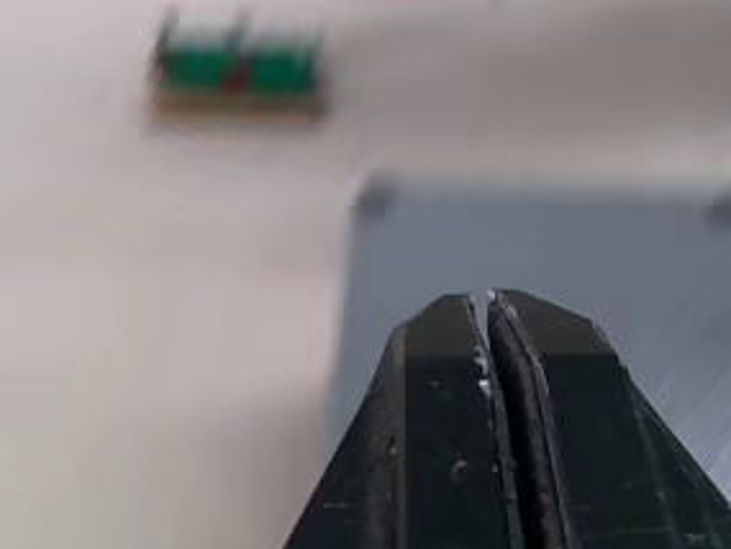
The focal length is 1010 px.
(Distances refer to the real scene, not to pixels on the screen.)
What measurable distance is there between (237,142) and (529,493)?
0.761 feet

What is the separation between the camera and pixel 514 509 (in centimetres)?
6.5

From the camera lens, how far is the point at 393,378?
0.247ft

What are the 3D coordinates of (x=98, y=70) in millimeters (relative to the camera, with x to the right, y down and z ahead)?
(-82, -63, 311)

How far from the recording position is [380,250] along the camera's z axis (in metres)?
0.175

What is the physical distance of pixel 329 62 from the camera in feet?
1.014

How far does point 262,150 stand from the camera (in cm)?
28.6

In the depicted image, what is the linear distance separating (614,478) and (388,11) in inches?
10.89

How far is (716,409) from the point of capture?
0.153 metres

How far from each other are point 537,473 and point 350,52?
0.258m

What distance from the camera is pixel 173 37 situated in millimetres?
314

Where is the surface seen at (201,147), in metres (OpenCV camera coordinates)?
(-0.046, -0.036, 0.288)

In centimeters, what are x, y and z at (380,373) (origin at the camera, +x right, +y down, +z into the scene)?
(0.1, 0.7, 7.7)

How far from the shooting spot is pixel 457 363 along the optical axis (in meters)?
0.076

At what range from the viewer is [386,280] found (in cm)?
16.9
